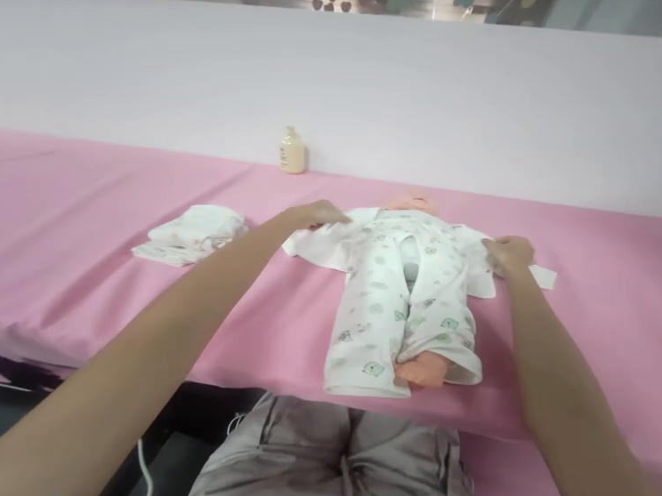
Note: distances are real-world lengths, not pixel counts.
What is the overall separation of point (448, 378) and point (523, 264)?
0.766 ft

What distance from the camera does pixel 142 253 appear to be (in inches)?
19.26

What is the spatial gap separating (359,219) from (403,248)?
13.3 centimetres

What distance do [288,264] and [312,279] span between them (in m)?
0.06

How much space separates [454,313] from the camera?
31.3 centimetres

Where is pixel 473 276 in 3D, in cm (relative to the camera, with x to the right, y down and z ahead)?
(25.4, 6.7, 46.9)

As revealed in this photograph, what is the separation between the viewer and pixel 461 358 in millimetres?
291

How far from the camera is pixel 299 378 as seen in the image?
0.32 meters

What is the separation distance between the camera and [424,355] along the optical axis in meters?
0.30

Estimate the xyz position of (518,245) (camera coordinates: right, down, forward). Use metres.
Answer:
(0.297, -0.005, 0.408)

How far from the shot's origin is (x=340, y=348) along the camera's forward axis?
306 mm

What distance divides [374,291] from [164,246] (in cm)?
36.2

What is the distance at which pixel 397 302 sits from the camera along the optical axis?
1.114ft

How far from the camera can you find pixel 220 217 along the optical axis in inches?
20.77

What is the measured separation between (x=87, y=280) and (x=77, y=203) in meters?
0.33

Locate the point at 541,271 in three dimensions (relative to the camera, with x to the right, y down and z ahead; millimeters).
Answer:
(381, 57, 463)

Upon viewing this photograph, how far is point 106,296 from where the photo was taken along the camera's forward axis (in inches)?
16.47

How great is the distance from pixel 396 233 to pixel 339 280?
130 mm
